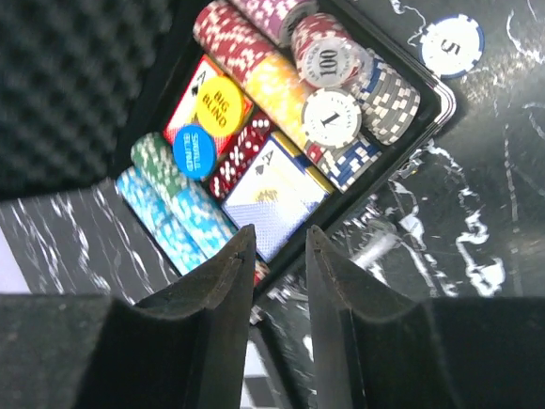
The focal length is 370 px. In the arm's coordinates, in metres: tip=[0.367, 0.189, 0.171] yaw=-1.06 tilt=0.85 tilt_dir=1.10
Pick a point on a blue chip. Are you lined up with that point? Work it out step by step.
Blue chip: at (194, 148)
Where the gripper would land, going straight down: (377, 188)
Offset right in the image ≈ -0.172 m
Offset up in the image ≈ 0.018 m
Image right, in the arm's axes = (cos(yaw), sin(yaw)) = (cos(-1.06), sin(-1.06)) = (0.489, -0.872)
Image up, in the arm's axes = (-sin(yaw), cos(yaw)) = (0.872, 0.489)
Move = offset right × image right + offset up × image up = -0.172 × (0.489, -0.872) + 0.018 × (0.872, 0.489) = (-0.068, 0.159) m
Goal = tip + move = (0.367, 0.189) + (-0.068, 0.159) = (0.299, 0.348) m
Distance to move = √((-0.068)² + 0.159²) = 0.173 m
Lined up (within 0.02 m)? 0.173 ≥ 0.02, so no
